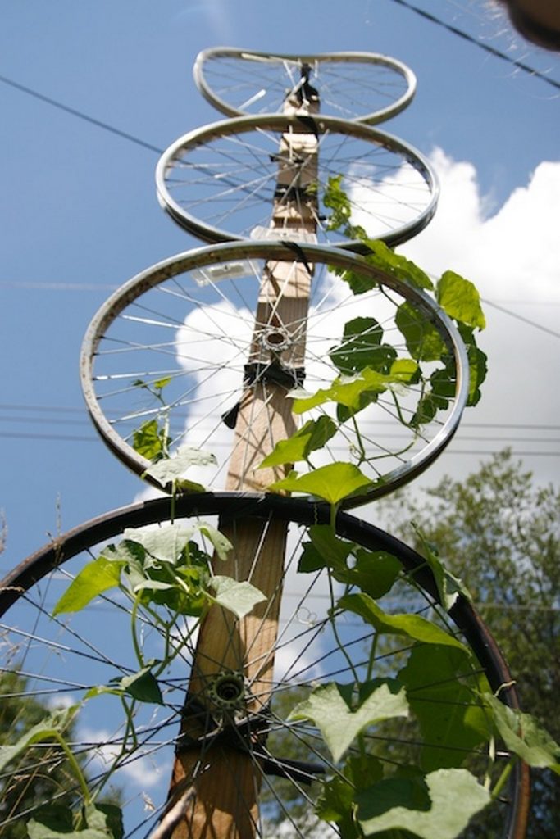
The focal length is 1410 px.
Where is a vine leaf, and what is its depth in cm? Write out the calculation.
Location: (397, 621)
Opposite edges: (339, 600), (466, 648)
Apparent size = √((466 − 339)² + (648 − 600)²) = 136 px
True size ≈ 15.3 cm
Depth = focal length × true size ÷ apparent size = 1410 × 15.3 ÷ 136 = 158.6 cm
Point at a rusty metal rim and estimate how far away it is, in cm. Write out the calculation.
Location: (275, 251)
Opposite edges: (93, 319), (466, 373)
Apparent size = √((466 − 93)² + (373 − 319)²) = 377 px
True size ≈ 55.4 cm
Depth = focal length × true size ÷ apparent size = 1410 × 55.4 ÷ 377 = 207.2 cm
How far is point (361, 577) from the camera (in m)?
1.703
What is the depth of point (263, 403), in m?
2.064
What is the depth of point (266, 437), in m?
2.017
